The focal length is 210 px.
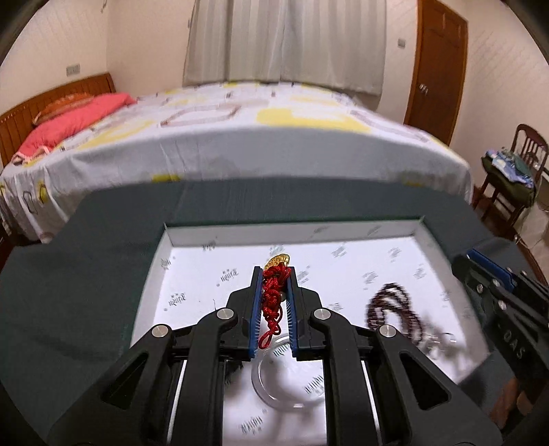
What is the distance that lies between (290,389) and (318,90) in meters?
1.628

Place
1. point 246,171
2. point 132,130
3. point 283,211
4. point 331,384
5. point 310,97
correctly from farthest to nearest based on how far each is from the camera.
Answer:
point 310,97 → point 132,130 → point 246,171 → point 283,211 → point 331,384

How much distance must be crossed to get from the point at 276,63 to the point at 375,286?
1.695 metres

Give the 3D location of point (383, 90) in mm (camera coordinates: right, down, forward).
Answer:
(985, -1198, 1461)

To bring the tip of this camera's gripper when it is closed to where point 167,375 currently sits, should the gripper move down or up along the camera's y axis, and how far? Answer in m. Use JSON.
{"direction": "down", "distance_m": 0.017}

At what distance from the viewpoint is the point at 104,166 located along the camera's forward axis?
37.8cm

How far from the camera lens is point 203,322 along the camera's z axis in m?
0.070

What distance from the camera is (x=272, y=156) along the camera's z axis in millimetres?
394

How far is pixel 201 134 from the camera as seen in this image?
37.7 cm

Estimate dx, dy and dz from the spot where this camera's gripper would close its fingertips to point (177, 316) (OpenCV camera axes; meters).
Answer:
(-0.088, 0.052, 0.035)

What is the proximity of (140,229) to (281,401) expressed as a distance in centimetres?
26.9

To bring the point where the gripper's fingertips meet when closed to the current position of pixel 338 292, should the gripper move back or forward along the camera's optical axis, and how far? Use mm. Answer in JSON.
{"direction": "forward", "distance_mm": 62}

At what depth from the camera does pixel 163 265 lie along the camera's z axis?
0.201 metres

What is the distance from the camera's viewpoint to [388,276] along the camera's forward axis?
0.206 meters

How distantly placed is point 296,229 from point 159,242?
0.488 ft

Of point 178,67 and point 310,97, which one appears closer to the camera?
point 310,97

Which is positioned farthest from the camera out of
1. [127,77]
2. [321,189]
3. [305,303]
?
[127,77]

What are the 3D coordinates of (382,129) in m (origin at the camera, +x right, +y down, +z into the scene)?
(0.264, -0.228, 0.439)

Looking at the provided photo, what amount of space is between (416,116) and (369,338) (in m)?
2.341

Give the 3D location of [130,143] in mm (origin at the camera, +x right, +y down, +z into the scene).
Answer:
(-325, -178, 372)

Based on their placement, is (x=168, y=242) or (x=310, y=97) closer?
(x=168, y=242)

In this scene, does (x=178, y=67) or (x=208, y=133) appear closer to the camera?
(x=208, y=133)

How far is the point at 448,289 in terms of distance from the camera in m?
0.178

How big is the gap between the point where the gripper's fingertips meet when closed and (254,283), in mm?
31

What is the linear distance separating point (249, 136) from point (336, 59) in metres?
1.504

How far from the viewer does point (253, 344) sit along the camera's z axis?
0.219ft

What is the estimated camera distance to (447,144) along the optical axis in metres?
1.740
